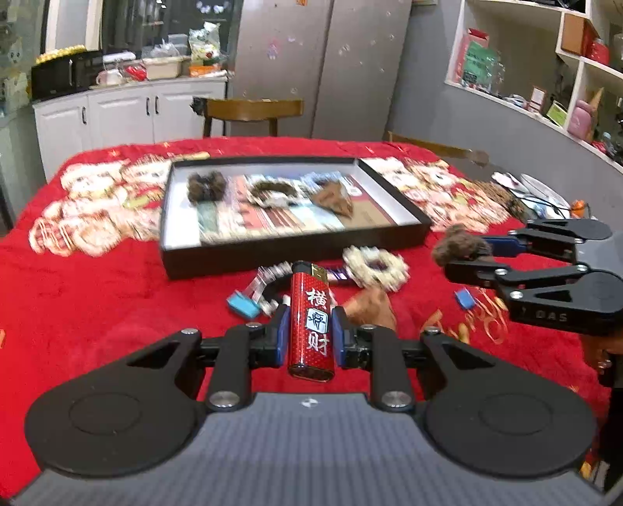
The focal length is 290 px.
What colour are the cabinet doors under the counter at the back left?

The cabinet doors are white.

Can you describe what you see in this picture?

Your gripper holds a small cylinder with white Chinese characters over a table covered in a red cloth, with a black-rimmed tray, hair ties and other small items on it, another gripper at the right, and a kitchen-like area behind.

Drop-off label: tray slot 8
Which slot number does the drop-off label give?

Slot 8

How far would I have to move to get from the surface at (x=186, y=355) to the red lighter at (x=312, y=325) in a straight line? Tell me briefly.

Looks like 7.5 cm.

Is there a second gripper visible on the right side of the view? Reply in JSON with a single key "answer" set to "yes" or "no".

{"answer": "yes"}

